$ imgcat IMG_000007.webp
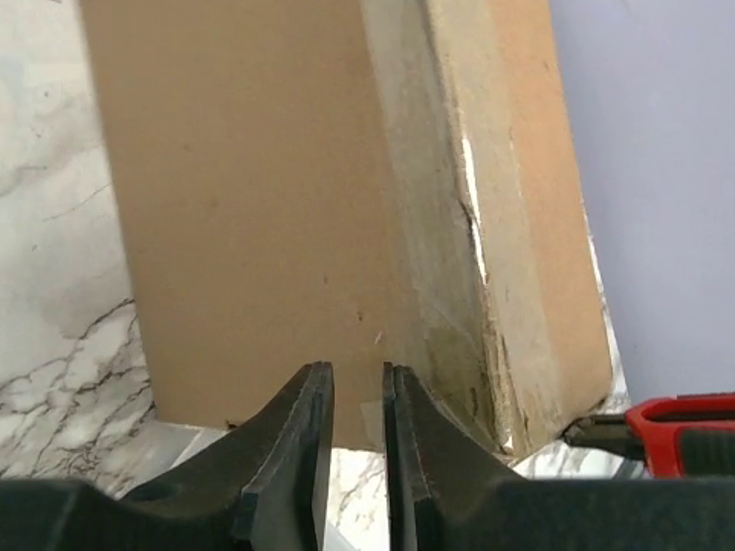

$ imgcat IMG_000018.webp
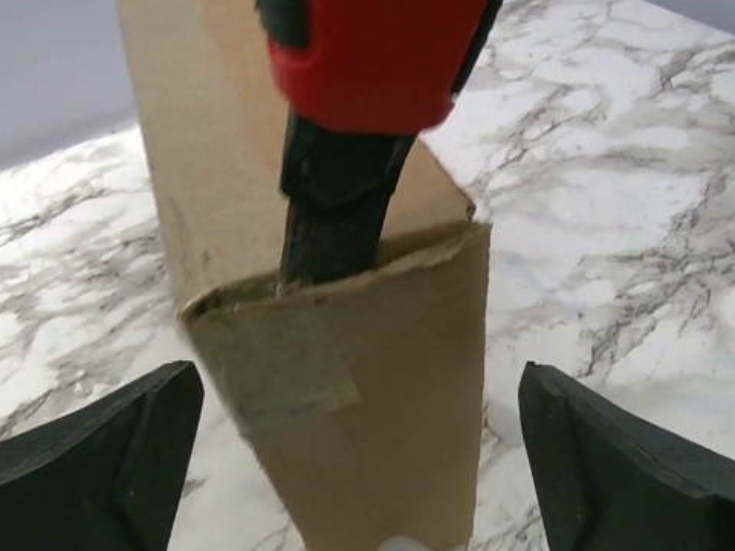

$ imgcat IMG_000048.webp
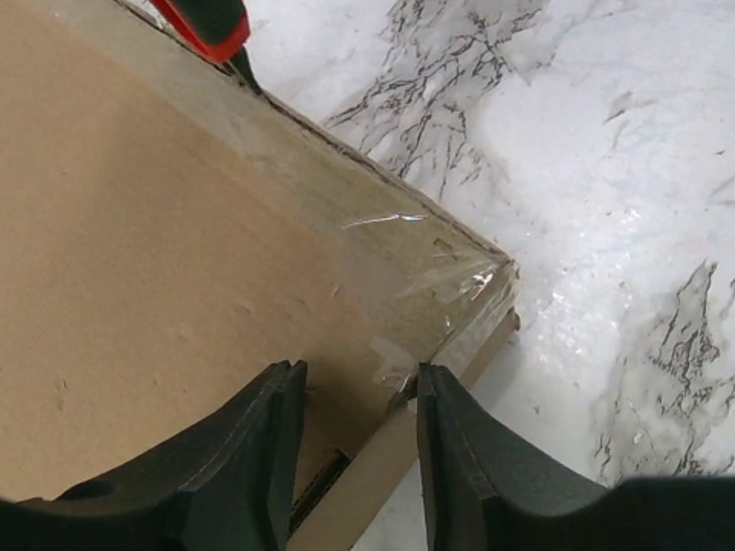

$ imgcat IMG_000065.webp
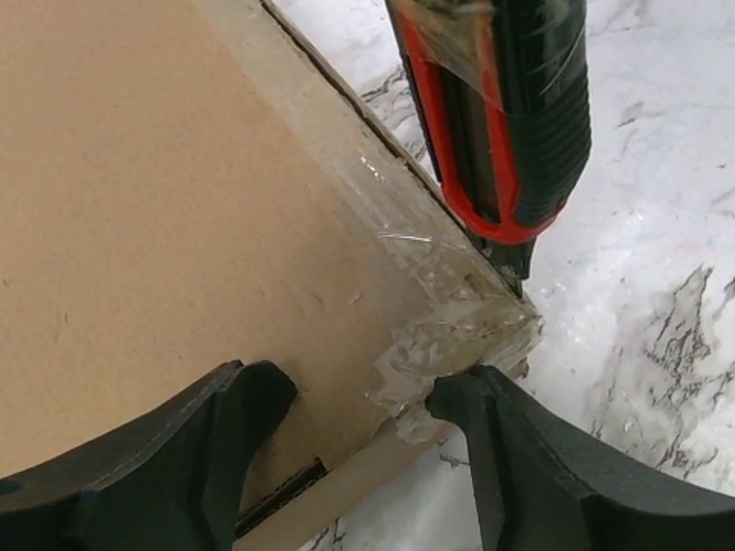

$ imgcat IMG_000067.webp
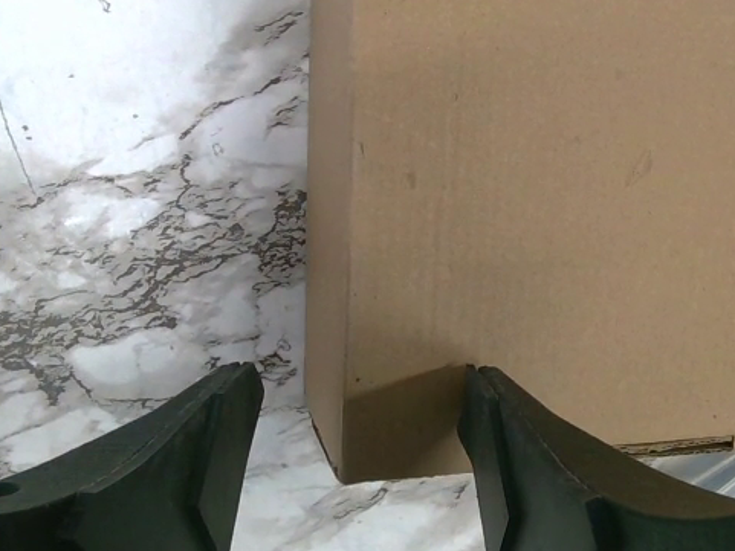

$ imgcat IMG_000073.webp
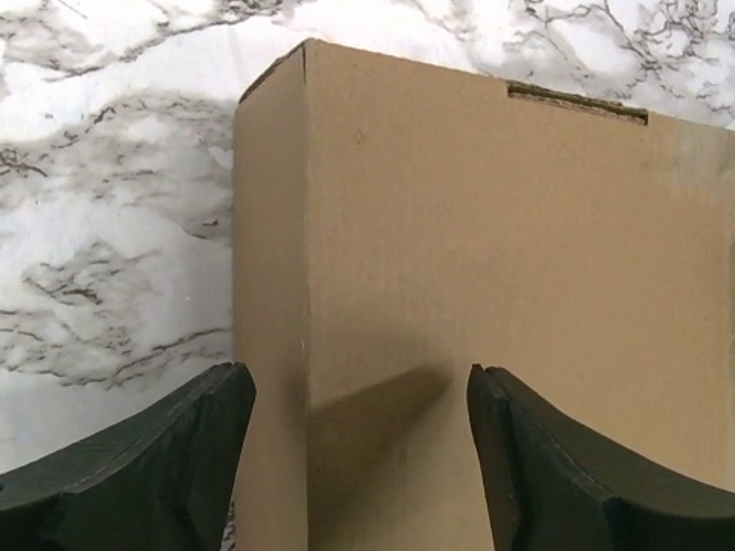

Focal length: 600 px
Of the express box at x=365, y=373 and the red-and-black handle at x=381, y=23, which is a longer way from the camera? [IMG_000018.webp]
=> The express box, by depth.
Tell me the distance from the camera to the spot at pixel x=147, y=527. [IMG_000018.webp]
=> It's 11.6 cm away.
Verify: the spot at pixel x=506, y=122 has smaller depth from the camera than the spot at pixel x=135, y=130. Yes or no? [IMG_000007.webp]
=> yes
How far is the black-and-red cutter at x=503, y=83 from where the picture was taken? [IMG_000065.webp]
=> Depth: 8.6 cm.
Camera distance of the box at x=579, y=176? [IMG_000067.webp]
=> 14.8 cm from the camera.
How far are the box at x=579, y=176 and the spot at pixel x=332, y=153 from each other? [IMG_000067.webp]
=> Approximately 6.2 cm.
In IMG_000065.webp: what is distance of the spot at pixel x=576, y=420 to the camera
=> That's 19.4 cm.
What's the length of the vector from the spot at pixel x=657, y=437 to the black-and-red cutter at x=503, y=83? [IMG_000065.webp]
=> I get 14.9 cm.
